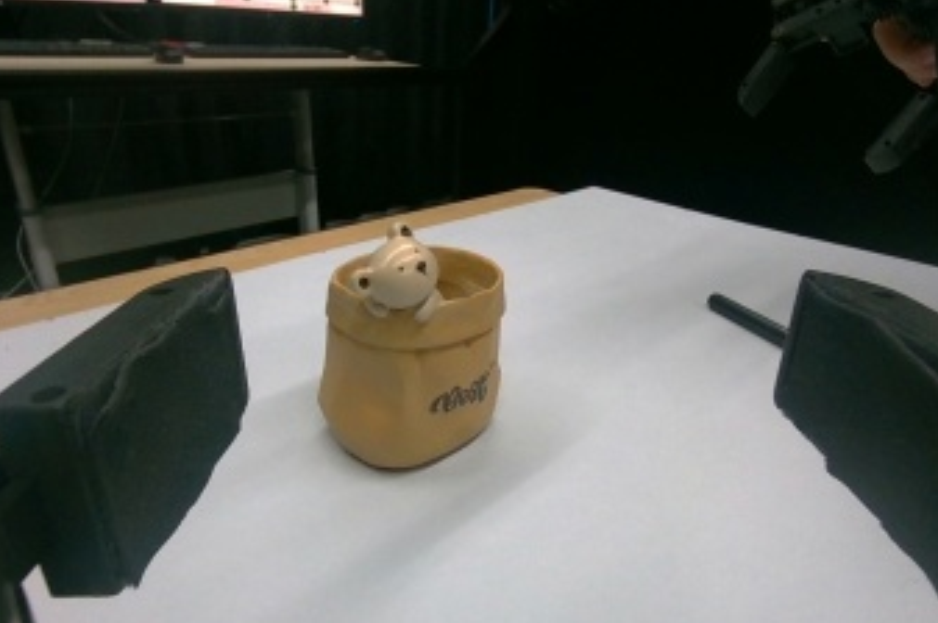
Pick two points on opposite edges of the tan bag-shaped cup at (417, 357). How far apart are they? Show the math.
Physical size ≈ 7.4 cm
Edge pixels: (325, 354), (495, 361)
Size in the image = sqrt((495 - 325)^2 + (361 - 354)^2) = 170 px
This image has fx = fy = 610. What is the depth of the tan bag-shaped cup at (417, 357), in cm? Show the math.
Distance = focal length * physical size / size in the image = 610 * 7.4 / 170 = 26.6 cm
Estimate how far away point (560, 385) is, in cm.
33.9
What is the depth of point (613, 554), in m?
0.229
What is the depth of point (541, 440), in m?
0.292
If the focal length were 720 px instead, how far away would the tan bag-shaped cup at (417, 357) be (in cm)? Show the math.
Distance = focal length * physical size / size in the image = 720 * 7.4 / 170 = 31.3 cm
